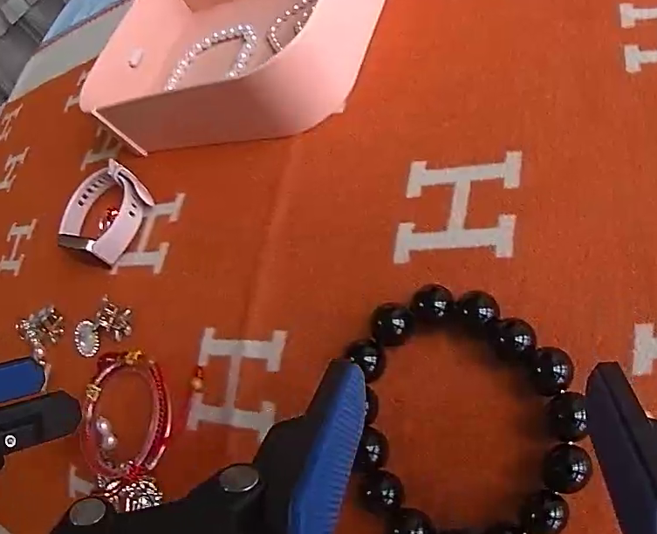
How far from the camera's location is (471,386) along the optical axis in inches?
6.84

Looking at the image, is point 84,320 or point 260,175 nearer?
point 260,175

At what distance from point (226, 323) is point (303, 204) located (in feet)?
0.207

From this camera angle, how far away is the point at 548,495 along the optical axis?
0.141 m

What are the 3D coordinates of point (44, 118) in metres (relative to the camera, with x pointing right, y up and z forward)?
(-0.283, 0.134, 0.451)

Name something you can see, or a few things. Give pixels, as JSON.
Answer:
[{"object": "black bead bracelet", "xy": [473, 432]}]

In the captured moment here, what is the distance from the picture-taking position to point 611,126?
182 millimetres

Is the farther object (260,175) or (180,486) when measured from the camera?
(260,175)

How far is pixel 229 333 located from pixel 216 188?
0.267ft

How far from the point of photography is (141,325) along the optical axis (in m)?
0.265

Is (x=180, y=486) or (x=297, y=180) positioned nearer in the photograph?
(x=180, y=486)

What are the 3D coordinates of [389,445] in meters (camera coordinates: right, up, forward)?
(0.019, -0.063, 0.180)

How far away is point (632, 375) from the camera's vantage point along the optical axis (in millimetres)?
148

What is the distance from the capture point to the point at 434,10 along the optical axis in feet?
0.830

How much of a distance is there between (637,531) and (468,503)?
3.91 inches

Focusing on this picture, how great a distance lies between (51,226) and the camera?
0.357m

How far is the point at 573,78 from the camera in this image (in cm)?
19.8

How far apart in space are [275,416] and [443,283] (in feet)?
0.278
